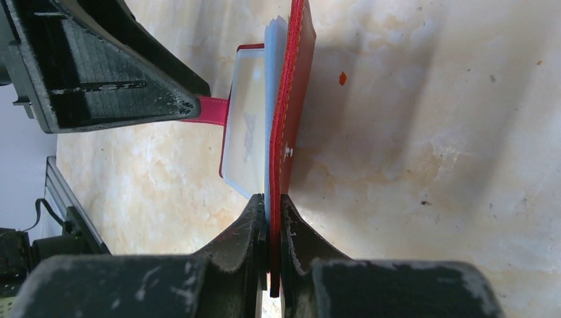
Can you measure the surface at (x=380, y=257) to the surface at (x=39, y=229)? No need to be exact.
Approximately 82 cm.
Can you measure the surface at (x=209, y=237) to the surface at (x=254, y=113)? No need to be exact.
Approximately 13 cm.
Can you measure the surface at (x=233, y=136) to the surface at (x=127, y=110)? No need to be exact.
Approximately 7 cm.
